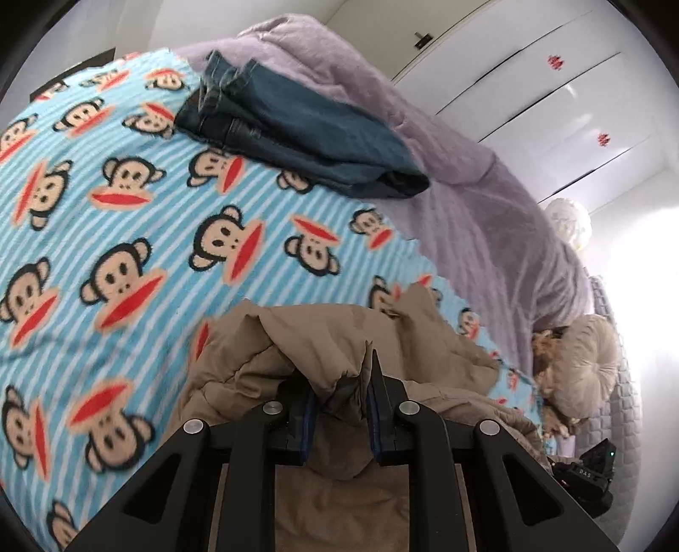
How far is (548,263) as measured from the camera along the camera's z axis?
0.669 meters

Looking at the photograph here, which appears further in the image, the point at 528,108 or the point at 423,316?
the point at 528,108

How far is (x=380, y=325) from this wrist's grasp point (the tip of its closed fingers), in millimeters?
144

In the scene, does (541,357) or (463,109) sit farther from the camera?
(463,109)

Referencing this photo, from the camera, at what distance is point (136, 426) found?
136mm

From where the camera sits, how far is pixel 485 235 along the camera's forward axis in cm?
73.7

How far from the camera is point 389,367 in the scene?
0.832ft

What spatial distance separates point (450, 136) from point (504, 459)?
0.894 m

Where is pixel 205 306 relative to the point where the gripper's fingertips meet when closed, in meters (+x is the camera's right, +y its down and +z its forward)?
(-0.120, -0.019, 0.077)

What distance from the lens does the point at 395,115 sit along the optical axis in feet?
1.896

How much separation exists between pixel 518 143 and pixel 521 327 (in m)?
1.652

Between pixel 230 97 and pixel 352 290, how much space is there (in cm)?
28.9

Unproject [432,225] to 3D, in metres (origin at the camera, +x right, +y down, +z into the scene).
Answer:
(0.196, -0.138, 0.532)

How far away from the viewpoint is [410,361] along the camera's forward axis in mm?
284

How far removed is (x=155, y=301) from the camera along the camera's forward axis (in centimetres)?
18.1

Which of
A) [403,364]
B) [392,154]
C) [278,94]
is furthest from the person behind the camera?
[392,154]

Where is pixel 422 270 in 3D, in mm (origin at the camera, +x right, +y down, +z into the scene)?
(137, -33, 432)

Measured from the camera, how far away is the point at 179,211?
218 millimetres

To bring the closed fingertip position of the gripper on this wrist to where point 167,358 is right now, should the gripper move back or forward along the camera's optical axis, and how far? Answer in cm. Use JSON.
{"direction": "forward", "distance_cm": 4.2}

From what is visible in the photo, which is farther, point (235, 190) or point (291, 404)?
point (235, 190)

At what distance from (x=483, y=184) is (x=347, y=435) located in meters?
0.934

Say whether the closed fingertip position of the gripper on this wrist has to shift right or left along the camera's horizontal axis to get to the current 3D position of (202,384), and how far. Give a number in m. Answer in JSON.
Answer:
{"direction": "left", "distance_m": 0.062}

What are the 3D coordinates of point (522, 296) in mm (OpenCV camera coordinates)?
(589, 22, 704)

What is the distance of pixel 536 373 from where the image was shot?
628 millimetres

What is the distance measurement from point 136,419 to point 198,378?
4.78 inches

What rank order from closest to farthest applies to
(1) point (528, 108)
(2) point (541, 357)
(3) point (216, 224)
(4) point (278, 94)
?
(3) point (216, 224), (4) point (278, 94), (2) point (541, 357), (1) point (528, 108)

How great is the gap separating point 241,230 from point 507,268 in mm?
777
